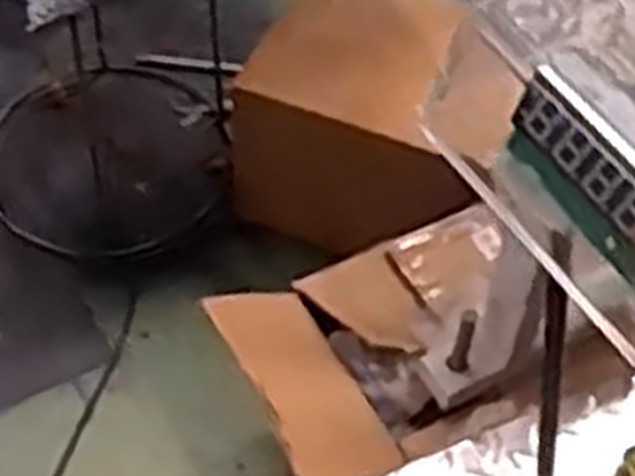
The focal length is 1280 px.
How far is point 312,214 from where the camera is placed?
5.502ft

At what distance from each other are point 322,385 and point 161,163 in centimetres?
60.8

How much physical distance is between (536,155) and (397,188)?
1.272 metres

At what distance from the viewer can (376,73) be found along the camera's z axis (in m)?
1.566

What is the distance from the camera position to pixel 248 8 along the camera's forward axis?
208.8 centimetres

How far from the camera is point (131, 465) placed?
1509 mm

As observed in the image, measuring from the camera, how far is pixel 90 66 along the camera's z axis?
6.291 feet

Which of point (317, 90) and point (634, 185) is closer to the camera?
point (634, 185)

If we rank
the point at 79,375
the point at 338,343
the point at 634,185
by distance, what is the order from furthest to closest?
the point at 79,375 → the point at 338,343 → the point at 634,185

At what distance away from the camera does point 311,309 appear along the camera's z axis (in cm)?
134.2

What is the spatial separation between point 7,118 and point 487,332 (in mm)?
887

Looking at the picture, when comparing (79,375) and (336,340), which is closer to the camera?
(336,340)

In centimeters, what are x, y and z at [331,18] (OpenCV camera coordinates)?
(1.8, -27.2, 159.6)

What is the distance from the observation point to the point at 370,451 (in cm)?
124.7

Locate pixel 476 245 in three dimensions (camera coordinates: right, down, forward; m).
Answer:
(0.174, 0.008, 1.421)

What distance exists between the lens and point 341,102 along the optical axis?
1.569 m

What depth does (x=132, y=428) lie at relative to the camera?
1.542 m

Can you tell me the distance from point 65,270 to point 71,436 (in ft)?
0.802

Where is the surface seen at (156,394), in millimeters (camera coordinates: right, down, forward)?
(-198, 193, 1570)

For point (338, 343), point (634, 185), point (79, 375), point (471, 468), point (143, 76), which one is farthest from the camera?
point (143, 76)

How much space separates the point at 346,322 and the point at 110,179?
1.842 ft

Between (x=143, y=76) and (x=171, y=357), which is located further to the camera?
(x=143, y=76)

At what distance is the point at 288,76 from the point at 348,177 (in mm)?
165
